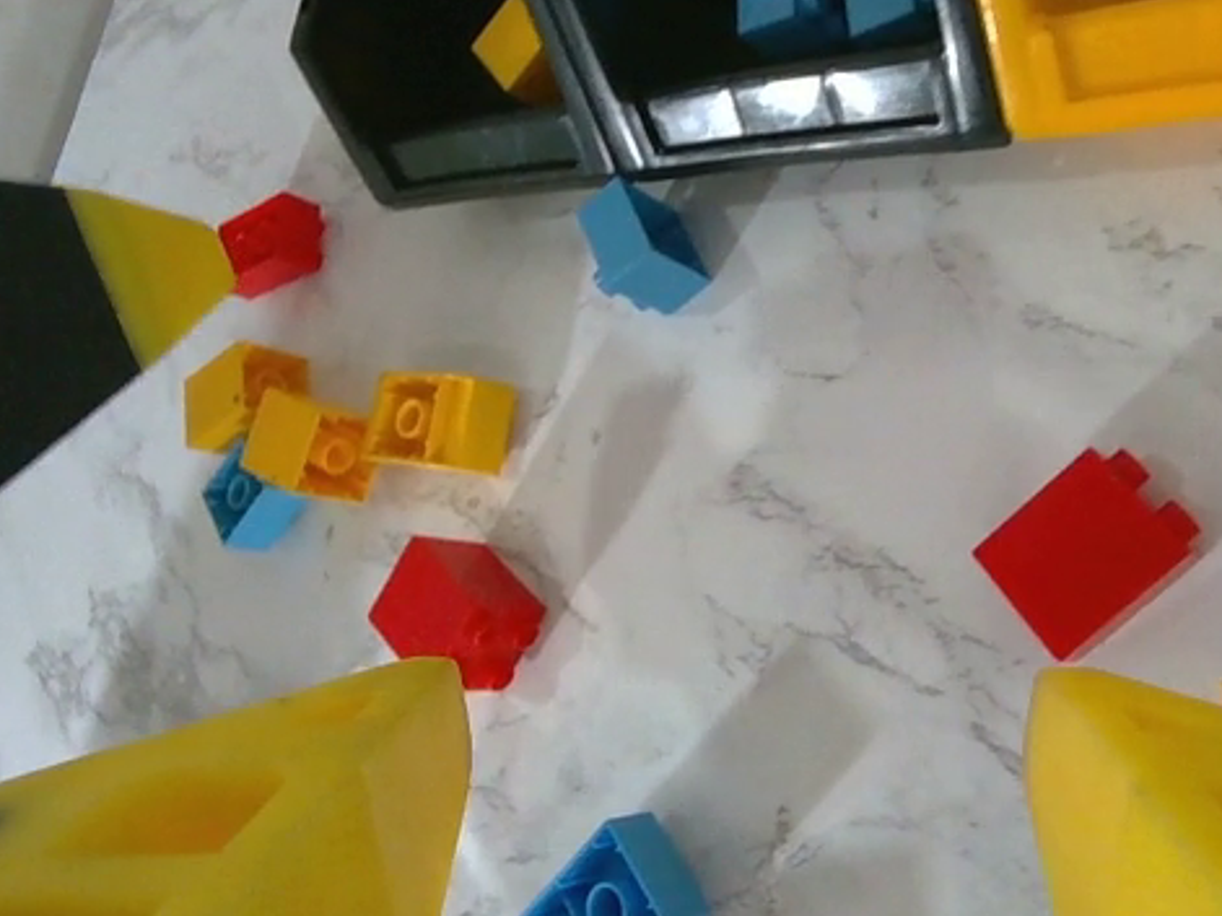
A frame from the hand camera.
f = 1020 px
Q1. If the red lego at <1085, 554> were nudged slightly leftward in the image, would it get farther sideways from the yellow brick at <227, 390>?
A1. No.

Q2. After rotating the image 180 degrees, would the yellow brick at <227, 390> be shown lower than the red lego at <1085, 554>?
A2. Yes.

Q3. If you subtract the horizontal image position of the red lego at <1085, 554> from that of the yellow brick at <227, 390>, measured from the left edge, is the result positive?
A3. No.

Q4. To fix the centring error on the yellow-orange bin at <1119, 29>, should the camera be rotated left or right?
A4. Right.

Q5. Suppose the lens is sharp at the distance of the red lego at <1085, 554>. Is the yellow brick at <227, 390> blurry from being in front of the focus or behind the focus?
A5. Behind the focus.

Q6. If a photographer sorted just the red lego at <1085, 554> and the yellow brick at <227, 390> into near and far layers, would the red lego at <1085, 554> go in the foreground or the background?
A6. The foreground.

